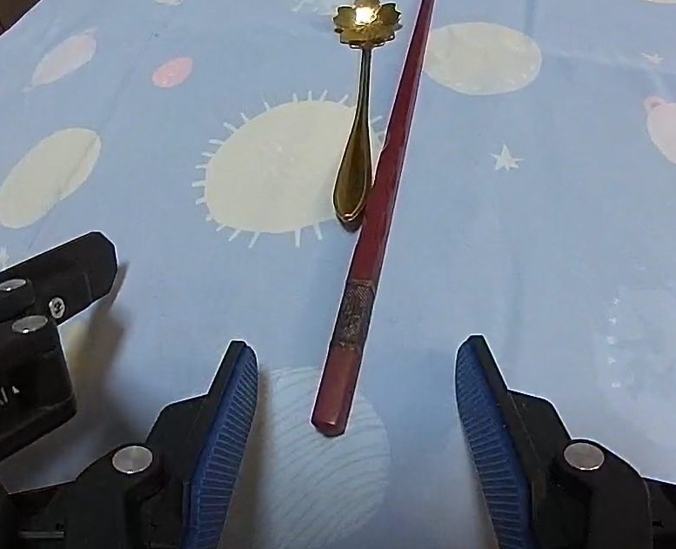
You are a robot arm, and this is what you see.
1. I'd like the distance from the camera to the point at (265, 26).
9.1 in
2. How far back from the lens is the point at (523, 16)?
8.1 in
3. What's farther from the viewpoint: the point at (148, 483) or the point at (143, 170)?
the point at (143, 170)
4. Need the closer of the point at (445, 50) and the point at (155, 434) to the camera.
the point at (155, 434)
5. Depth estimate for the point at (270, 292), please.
5.9 in
